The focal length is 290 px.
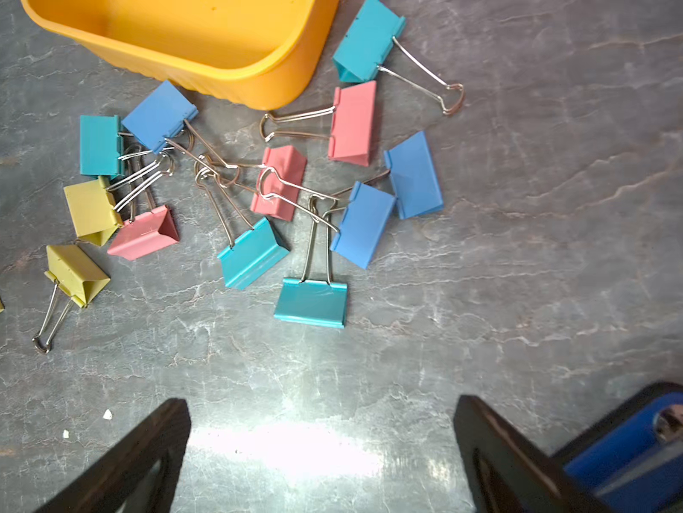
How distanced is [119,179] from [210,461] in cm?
25.2

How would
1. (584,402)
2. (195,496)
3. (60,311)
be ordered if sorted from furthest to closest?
(60,311), (195,496), (584,402)

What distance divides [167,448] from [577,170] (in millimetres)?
274

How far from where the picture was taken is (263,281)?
23.7cm

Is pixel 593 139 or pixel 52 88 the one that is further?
pixel 52 88

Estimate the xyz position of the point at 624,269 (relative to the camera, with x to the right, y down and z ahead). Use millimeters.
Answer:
(187, 8, 207)

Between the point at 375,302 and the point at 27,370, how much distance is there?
0.344 meters

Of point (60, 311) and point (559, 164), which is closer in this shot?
point (559, 164)

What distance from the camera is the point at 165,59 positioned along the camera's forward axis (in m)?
0.191

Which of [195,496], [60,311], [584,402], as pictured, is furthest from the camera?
[60,311]

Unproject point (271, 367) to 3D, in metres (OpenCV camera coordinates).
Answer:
(-0.058, 0.084, 0.232)

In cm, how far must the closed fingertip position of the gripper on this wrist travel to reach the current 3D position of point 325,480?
16.8

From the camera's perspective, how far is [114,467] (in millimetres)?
62

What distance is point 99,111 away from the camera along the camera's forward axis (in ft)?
0.867

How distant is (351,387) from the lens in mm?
224

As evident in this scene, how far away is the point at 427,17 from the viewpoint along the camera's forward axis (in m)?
0.232

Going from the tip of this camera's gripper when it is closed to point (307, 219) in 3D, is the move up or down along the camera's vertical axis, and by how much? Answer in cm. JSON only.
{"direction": "up", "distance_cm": 7.8}

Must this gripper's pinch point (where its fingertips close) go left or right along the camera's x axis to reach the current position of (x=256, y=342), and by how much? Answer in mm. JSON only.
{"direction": "left", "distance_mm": 64}

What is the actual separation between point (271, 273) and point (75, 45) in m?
0.306

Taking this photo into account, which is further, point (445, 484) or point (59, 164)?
point (59, 164)

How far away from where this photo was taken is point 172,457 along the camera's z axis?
8.4cm

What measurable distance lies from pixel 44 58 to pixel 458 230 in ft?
1.444

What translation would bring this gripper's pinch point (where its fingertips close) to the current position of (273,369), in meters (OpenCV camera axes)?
(-0.048, 0.036, 0.136)

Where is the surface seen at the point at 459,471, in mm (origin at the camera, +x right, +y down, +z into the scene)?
(82, 141, 212)

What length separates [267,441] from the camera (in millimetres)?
228

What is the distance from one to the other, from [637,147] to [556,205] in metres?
0.060

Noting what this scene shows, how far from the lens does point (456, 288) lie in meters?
0.219
